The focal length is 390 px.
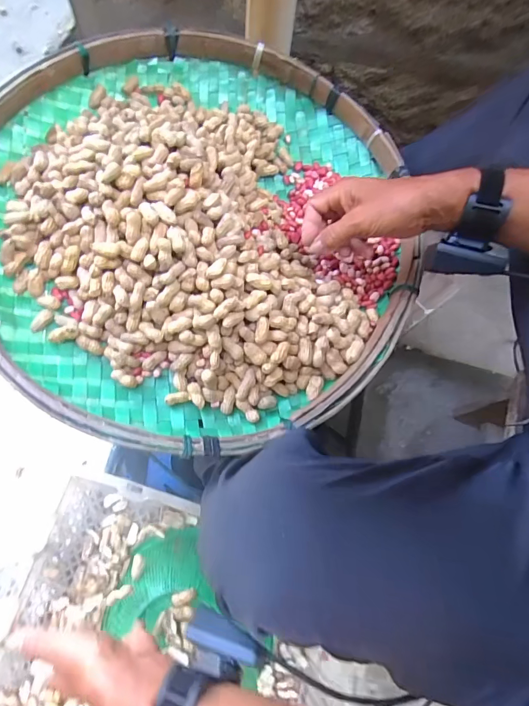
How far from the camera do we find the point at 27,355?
408 mm

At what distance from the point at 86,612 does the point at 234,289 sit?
524 millimetres

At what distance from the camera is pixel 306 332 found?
0.460 metres

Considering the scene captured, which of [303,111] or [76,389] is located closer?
[76,389]

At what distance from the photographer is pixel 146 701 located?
1.066 feet

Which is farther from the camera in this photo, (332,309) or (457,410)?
(457,410)

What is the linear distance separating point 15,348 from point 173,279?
0.187 metres

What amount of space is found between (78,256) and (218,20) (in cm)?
55.6

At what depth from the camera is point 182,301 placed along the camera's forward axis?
17.10 inches

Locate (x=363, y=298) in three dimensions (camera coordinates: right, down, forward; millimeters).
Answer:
(131, -76, 528)

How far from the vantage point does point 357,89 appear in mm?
707

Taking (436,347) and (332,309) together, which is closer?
(332,309)

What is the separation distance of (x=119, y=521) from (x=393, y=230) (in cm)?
58.6

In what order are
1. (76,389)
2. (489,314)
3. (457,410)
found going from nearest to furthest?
1. (76,389)
2. (457,410)
3. (489,314)

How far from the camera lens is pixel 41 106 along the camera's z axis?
1.488 ft

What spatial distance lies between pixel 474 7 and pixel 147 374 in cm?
73.0

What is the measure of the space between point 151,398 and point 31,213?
0.257 meters

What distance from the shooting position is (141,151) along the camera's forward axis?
1.379 ft

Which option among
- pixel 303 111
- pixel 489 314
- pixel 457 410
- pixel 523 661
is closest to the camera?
pixel 523 661

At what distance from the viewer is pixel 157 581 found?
0.572 meters

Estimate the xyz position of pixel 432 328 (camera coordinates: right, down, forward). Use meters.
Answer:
(0.345, -0.056, 0.839)

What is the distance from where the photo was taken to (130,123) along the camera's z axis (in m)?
0.458

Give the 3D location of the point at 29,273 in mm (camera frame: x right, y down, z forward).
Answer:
(-270, -92, 420)
